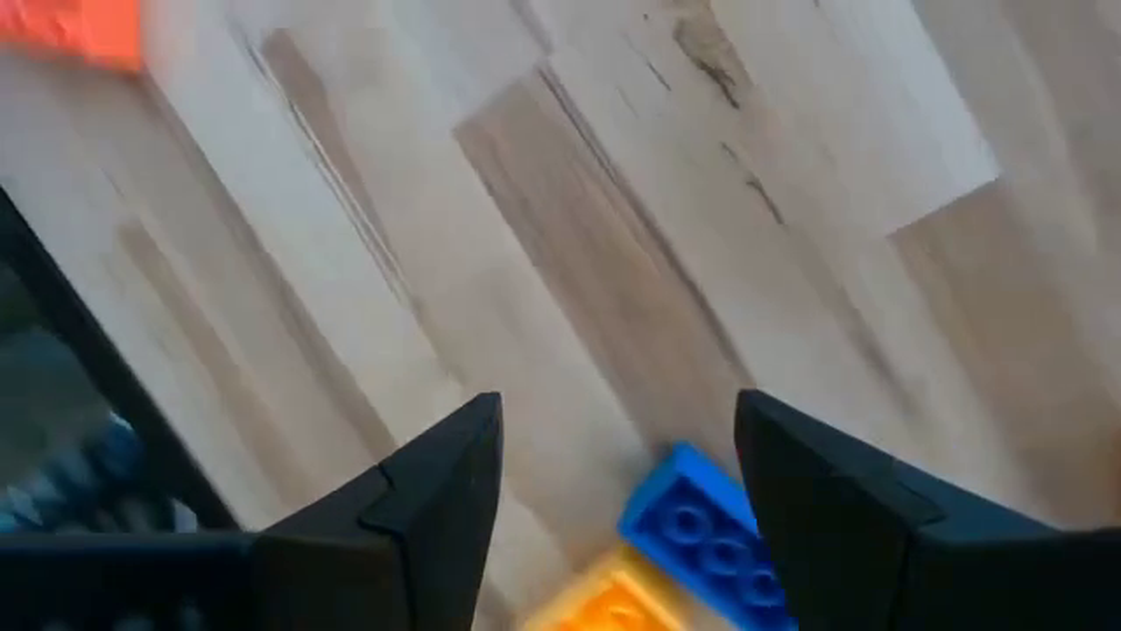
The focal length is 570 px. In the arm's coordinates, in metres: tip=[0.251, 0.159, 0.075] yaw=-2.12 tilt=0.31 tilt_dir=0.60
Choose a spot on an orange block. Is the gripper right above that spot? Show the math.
Orange block: pixel (88, 28)
Going straight down, the gripper lands at: (673, 314)
Error right in the image ≈ -0.210 m
Error up in the image ≈ 0.098 m
Image right, in the arm's axes = (cos(yaw), sin(yaw)) = (cos(-2.12), sin(-2.12)) = (-0.522, -0.853)
Image up, in the arm's axes = (-sin(yaw), cos(yaw)) = (0.853, -0.522)
Move = error right × image right + error up × image up = -0.210 × (-0.522, -0.853) + 0.098 × (0.853, -0.522) = (0.193, 0.128) m
New position = tip + move = (0.251, 0.159) + (0.193, 0.128) = (0.444, 0.287) m
Length of the move = √(0.193² + 0.128²) = 0.232 m
Lined up (within 0.02 m)? 0.232 ≥ 0.02, so no
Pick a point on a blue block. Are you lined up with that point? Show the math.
Blue block: pixel (687, 523)
Going straight down, the gripper lands at: (673, 314)
Error right in the image ≈ 0.009 m
Error up in the image ≈ -0.065 m
Image right, in the arm's axes = (cos(yaw), sin(yaw)) = (cos(-2.12), sin(-2.12)) = (-0.522, -0.853)
Image up, in the arm's axes = (-sin(yaw), cos(yaw)) = (0.853, -0.522)
Move = error right × image right + error up × image up = 0.009 × (-0.522, -0.853) + (-0.065) × (0.853, -0.522) = (-0.060, 0.026) m
New position = tip + move = (0.251, 0.159) + (-0.060, 0.026) = (0.191, 0.185) m
Length of the move = √((-0.060)² + 0.026²) = 0.065 m
Lined up (within 0.02 m)? 0.065 ≥ 0.02, so no
